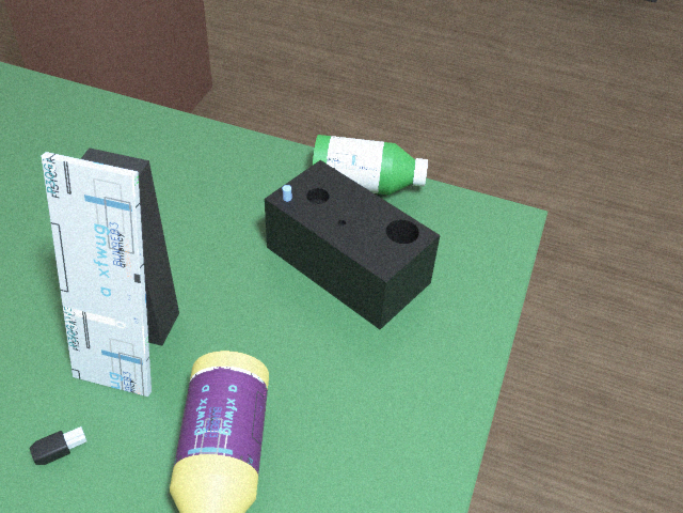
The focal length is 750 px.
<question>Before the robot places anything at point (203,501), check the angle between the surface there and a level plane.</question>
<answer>about 34 degrees</answer>
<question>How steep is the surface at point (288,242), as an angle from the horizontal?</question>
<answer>about 90 degrees</answer>
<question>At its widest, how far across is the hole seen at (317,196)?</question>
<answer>about 0.9 inches</answer>
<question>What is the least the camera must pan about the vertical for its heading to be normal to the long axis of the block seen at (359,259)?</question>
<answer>about 42 degrees</answer>
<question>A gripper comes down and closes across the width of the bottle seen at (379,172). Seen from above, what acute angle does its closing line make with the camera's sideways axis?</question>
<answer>about 85 degrees</answer>
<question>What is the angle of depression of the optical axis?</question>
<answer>about 48 degrees</answer>
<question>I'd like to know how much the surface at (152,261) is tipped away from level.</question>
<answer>about 90 degrees</answer>
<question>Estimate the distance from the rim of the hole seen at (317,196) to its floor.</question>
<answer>about 0.6 inches</answer>
